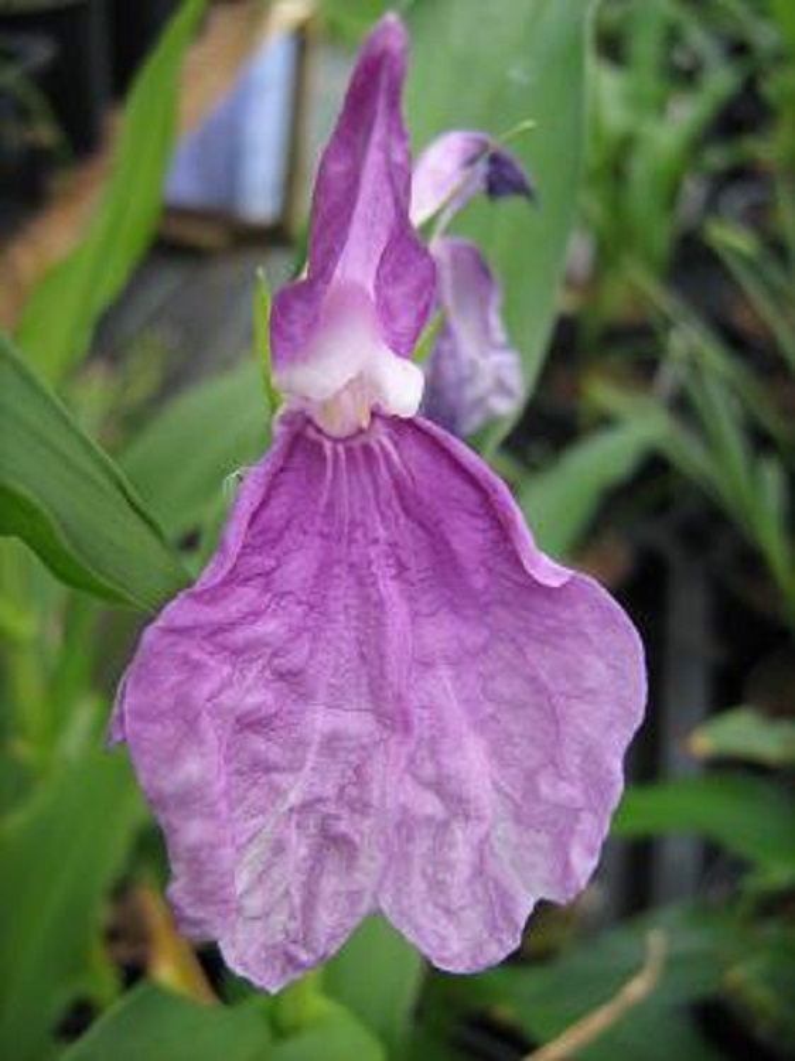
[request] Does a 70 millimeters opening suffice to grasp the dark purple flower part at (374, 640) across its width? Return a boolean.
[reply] True
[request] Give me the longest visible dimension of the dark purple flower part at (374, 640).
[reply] 72 millimeters or so.
